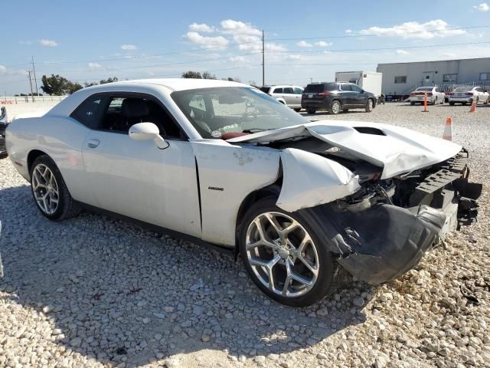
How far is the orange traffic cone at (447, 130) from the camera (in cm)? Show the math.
Endpoints: (450, 117), (447, 139)
Physical span ~ 26.3 cm
Apparent span = sqrt((450 - 447)**2 + (139 - 117)**2) = 22 px
Focal length ~ 410 px
Distance = focal length * physical span / apparent span = 410 * 26.3 / 22 = 490.1 cm
